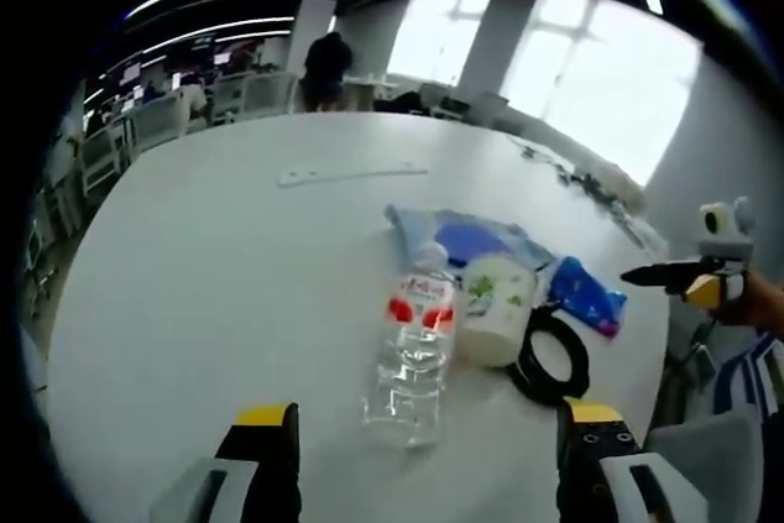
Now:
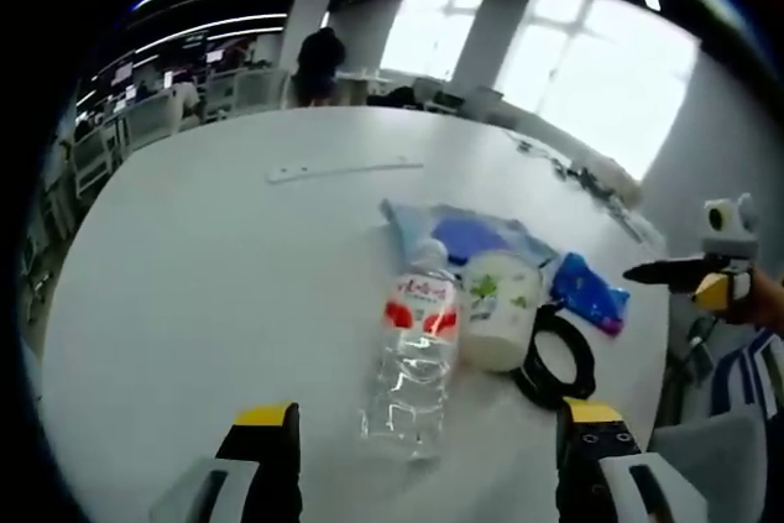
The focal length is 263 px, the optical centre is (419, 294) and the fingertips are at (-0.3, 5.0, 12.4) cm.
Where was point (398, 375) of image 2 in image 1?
[400, 366]
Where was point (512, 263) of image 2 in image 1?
[509, 266]
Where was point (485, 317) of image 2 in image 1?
[481, 314]
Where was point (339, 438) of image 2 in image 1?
[341, 427]
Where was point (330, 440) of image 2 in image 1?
[332, 431]
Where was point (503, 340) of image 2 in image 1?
[499, 336]
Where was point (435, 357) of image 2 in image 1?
[433, 349]
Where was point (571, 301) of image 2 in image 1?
[568, 302]
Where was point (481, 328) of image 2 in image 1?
[477, 324]
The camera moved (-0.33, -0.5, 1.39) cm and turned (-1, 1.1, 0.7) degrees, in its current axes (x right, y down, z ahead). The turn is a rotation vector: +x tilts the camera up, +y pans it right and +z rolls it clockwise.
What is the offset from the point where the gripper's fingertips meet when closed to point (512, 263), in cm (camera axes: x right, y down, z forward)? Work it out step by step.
Match in image 1: (509, 266)
Lens distortion: small
Without the rotation = (509, 266) rotated by (1, -1.1, -0.7) degrees = (503, 260)
Disparity in x = 503 − 512 = -9 px, too small to triangulate
Estimated depth ≈ 20.3 cm
Right of the camera ≈ 7.5 cm
Down from the camera ≈ -2.5 cm
From the fingertips = (right, down, depth) − fingertips = (7.5, -2.5, 20.3) − (-0.3, 5.0, 12.4) = (7.8, -7.5, 7.9) cm
Between the fingers? no
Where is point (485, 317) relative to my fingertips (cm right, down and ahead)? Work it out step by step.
Match in image 1: (481, 314)
Lens distortion: small
Without the rotation = (481, 314) rotated by (1, -1.1, -0.7) degrees = (476, 309)
Disparity in x = 476 − 485 = -9 px, too small to triangulate
Estimated depth ≈ 17.8 cm
Right of the camera = (x − centre x) × depth / focal length = (485 − 419) × 17.8 / 263 = 4.5 cm
Down from the camera = (y − centre y) × depth / focal length = (317 − 294) × 17.8 / 263 = 1.6 cm
From the fingertips = (right, down, depth) − fingertips = (4.5, 1.6, 17.8) − (-0.3, 5.0, 12.4) = (4.8, -3.4, 5.4) cm
Between the fingers? no
